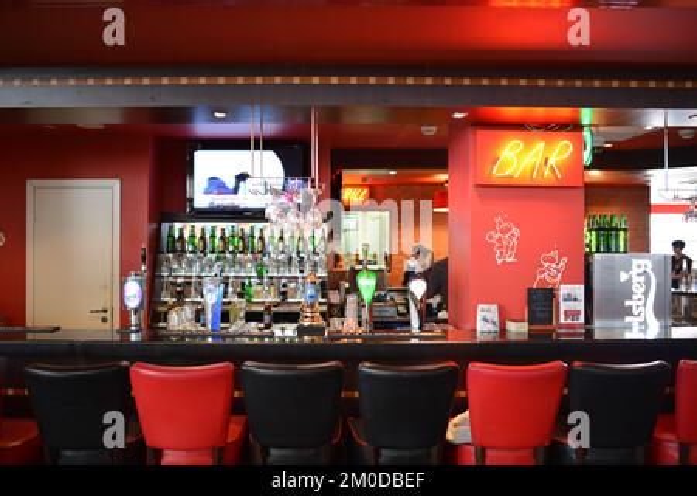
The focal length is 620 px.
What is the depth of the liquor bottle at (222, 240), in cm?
686.7
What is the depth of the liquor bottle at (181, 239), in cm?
694.5
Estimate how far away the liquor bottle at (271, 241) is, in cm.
684.8
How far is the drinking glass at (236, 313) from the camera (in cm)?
425.6
